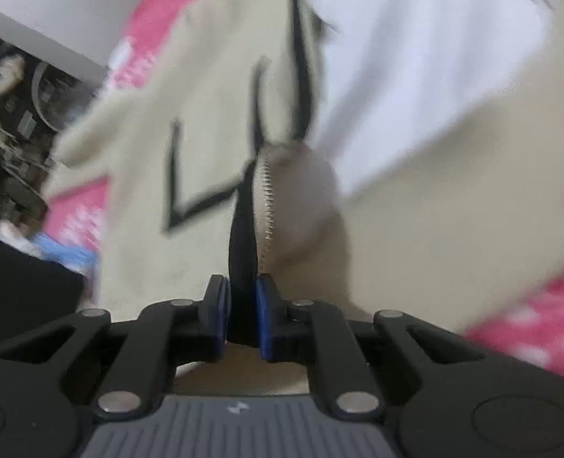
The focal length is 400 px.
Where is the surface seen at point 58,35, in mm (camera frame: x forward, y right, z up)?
(1329, -905, 785)

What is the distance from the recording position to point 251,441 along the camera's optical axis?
0.053m

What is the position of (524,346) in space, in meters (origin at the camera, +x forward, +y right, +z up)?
(0.145, 0.104, -0.052)

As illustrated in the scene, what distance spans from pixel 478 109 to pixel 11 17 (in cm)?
169.9

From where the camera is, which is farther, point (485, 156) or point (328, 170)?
point (328, 170)

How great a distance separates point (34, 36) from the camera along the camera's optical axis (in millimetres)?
1297

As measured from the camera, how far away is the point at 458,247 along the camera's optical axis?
17.4 centimetres

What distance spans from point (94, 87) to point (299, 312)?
1.958m

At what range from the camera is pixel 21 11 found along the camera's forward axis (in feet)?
3.876

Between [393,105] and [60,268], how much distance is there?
37.3 cm

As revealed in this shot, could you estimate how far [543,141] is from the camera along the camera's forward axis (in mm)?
153

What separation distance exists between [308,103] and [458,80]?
10.4cm

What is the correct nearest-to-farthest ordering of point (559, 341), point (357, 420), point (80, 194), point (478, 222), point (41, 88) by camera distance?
point (357, 420) < point (559, 341) < point (478, 222) < point (80, 194) < point (41, 88)

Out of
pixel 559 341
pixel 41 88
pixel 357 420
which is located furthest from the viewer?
pixel 41 88

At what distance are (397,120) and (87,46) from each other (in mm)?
1656

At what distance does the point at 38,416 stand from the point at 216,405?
2.8cm

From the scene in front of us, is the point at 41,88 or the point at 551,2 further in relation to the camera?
the point at 41,88

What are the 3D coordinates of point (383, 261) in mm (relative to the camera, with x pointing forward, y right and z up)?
(201, 52, -17)

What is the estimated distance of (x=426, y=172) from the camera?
0.192m

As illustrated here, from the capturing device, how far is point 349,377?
0.068 metres

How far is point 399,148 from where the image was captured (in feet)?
0.679

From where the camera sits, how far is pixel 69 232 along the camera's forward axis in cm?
51.8

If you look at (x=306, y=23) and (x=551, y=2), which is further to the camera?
(x=306, y=23)
